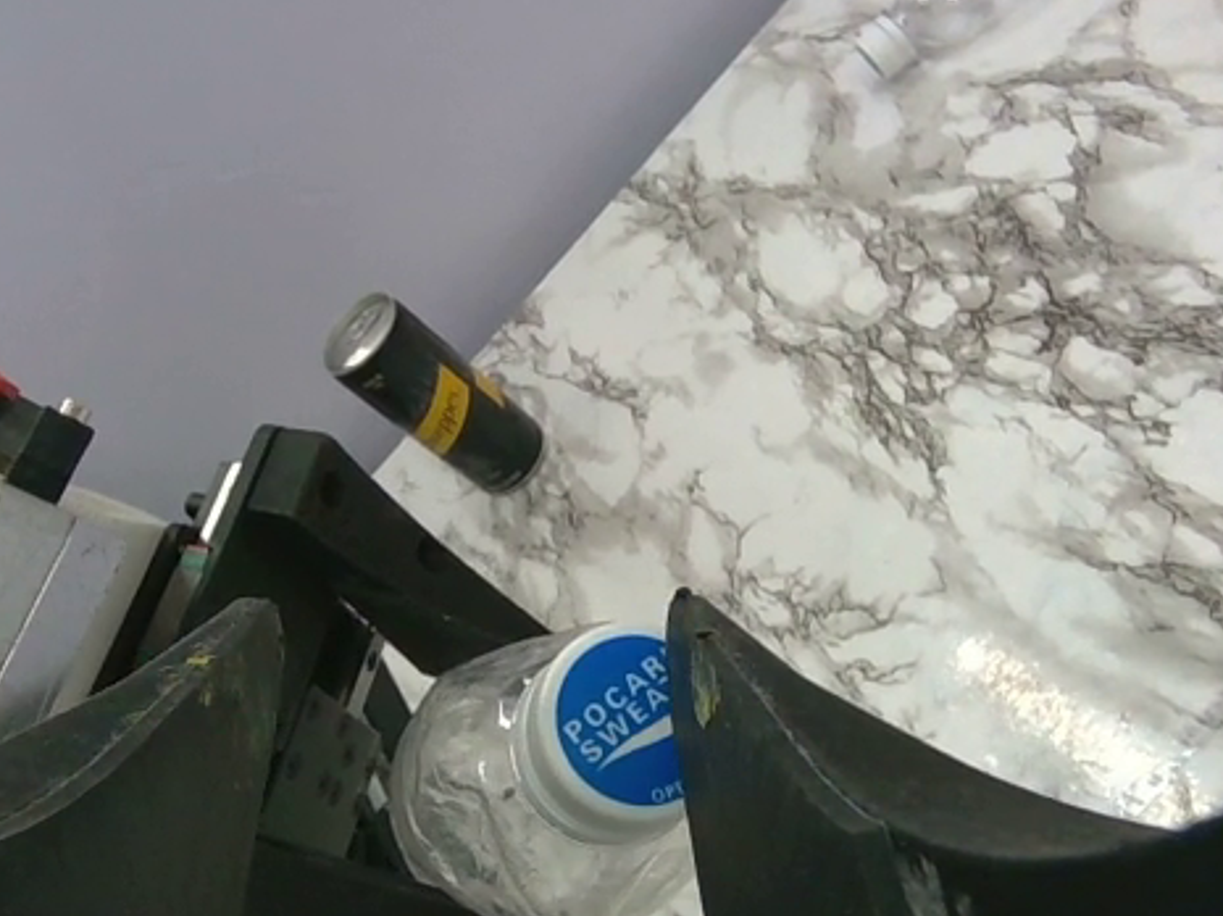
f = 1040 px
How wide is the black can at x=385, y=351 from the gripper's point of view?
Approx. 5.2 cm

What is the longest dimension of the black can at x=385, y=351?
Approx. 15.2 cm

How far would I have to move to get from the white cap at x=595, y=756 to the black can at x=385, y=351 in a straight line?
Approx. 43.9 cm

